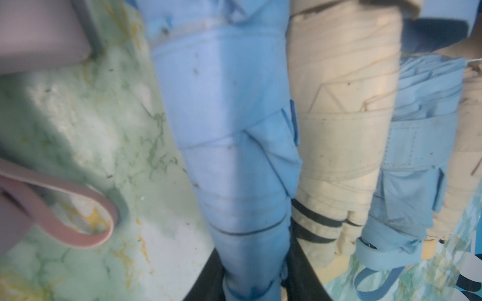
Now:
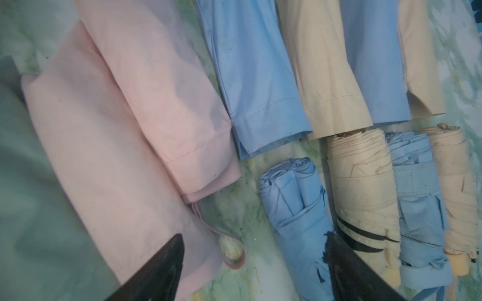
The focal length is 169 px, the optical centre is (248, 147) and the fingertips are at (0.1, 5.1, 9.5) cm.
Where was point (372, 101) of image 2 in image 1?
out of view
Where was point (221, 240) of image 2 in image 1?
[55, 195]
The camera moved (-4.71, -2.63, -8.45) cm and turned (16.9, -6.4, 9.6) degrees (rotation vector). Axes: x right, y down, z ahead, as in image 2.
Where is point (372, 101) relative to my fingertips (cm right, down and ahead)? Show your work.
Same point in image 1: out of view, so can't triangulate
Depth: about 17.3 cm
Right of the camera: about 12.7 cm
Down from the camera: about -4.4 cm
From the fingertips = (right, down, depth) - fingertips = (12.7, -4.4, 17.3) - (0.1, 5.1, 9.5) = (12.6, -9.5, 7.8) cm
If I closed now, would that point be between the fingertips? no
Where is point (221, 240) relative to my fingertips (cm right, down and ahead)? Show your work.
Same point in image 1: (55, 195)
Lens distortion: small
Without the rotation = (55, 195) rotated by (-16.9, 6.4, -9.6) degrees = (82, 279)
Shift in x = 82 - 221 = -139 px
Pixels from centre = 82 - 248 = -166 px
Depth = (focal length * move right - pixels from centre * move ahead) / shift = (169 * (-4.71) - (-166) * (-8.45)) / (-139) = (-795.99 - 1402.7) / (-139) = -2198.69 / (-139) = 15.8 cm
Right of the camera: about -2.6 cm
Down from the camera: about 8.2 cm
From the fingertips = (right, down, depth) - fingertips = (-2.6, 8.2, 15.8) - (0.1, 5.1, 9.5) = (-2.7, 3.1, 6.3) cm
If I closed now, would that point be between the fingertips? no
